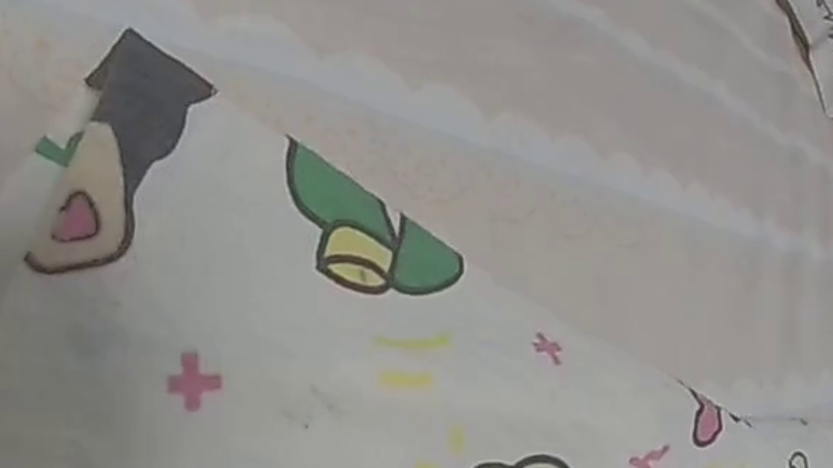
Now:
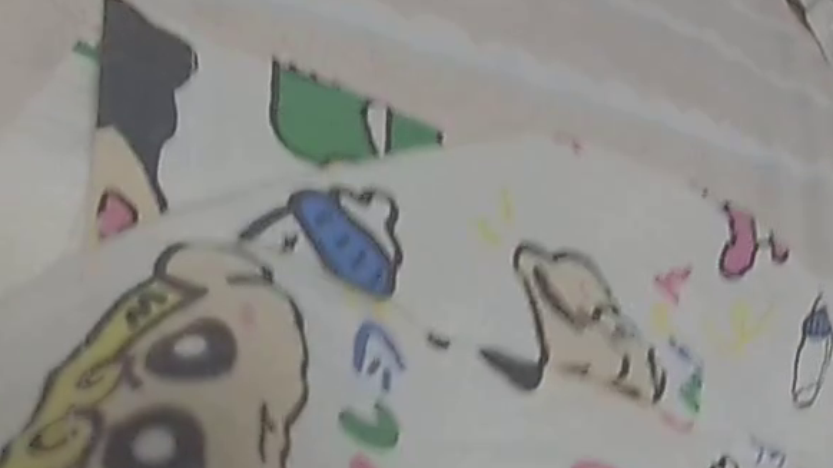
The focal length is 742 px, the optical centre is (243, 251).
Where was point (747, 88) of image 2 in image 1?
[747, 148]
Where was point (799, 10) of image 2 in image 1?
[804, 48]
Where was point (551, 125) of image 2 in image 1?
[552, 220]
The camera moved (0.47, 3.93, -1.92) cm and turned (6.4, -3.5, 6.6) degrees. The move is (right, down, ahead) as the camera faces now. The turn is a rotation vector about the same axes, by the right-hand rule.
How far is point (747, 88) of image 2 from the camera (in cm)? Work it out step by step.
Same point in image 1: (747, 148)
Lens distortion: too large to triangulate
Estimated depth ~ 33.6 cm
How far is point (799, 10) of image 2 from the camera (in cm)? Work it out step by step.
Same point in image 1: (804, 48)
Lens distortion: too large to triangulate
Estimated depth ~ 55.9 cm
